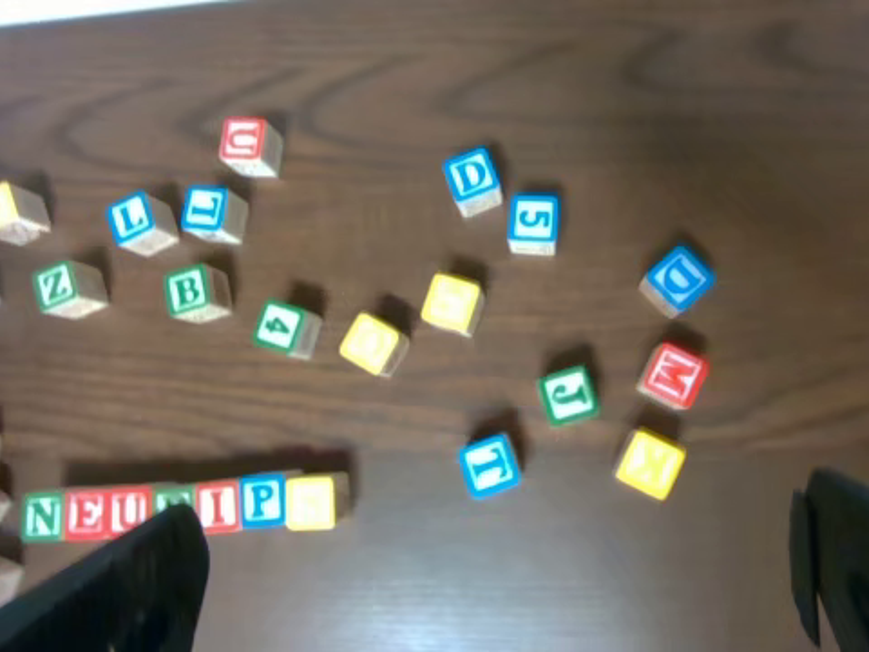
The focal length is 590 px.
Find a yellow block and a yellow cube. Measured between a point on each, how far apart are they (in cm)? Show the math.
Yellow block: at (314, 488), depth ~ 35.9 cm
Yellow cube: at (652, 459), depth ~ 33.9 cm
Gap in the image plane ~ 20.3 cm
Depth gap = 35.9 - 33.9 = 2.0 cm
Distance = sqrt(gap in the image plane**2 + depth gap**2) = sqrt(20.3**2 + 2.0**2) = 20.4 cm
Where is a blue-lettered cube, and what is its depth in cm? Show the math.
Pixel: (679, 279)
Edge pixels: (654, 305), (700, 259)
Size in the image = sqrt((700 - 654)**2 + (305 - 259)**2) = 65 px
True size ~ 3.8 cm
Distance = focal length * true size / size in the image = 590 * 3.8 / 65 = 34.5 cm
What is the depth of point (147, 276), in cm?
43.0
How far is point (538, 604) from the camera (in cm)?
36.3
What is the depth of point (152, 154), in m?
0.45
